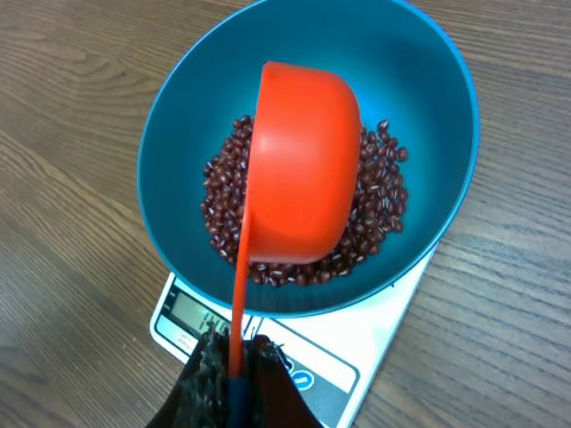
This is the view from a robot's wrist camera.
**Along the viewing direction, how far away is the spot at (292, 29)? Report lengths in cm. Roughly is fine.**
Roughly 22 cm

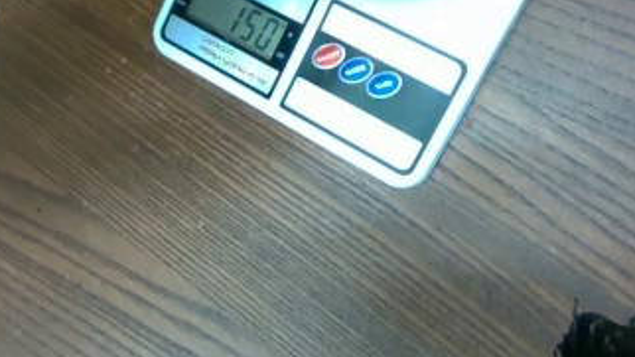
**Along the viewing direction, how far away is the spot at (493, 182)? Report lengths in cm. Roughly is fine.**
Roughly 29 cm

